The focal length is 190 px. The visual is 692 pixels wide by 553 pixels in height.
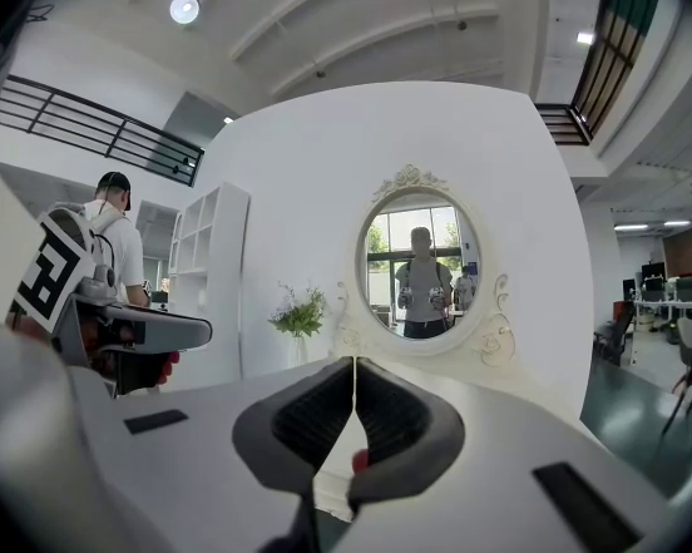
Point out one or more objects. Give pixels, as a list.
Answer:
- mirror (419,271)

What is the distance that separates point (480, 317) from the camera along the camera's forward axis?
45.9 cm

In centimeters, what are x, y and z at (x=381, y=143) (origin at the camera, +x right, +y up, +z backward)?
(14.1, 55.0, -66.7)

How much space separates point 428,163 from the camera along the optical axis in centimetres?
57.5

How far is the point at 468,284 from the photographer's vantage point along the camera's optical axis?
49.6 cm

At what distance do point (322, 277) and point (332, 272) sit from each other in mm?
46

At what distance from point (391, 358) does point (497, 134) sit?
35.10 inches

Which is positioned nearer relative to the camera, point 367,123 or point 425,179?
point 425,179

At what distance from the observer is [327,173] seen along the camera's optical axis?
766 millimetres

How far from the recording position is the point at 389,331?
57.9 cm

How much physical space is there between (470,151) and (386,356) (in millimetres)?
773

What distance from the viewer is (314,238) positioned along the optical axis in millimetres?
749

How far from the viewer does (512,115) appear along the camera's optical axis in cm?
43.9

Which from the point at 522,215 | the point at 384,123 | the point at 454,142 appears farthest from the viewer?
the point at 384,123

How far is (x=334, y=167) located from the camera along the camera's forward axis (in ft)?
2.481

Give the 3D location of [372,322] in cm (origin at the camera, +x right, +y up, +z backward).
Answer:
(8.8, -15.4, -61.2)

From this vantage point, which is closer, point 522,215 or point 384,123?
point 522,215

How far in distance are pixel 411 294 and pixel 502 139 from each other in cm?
67.3
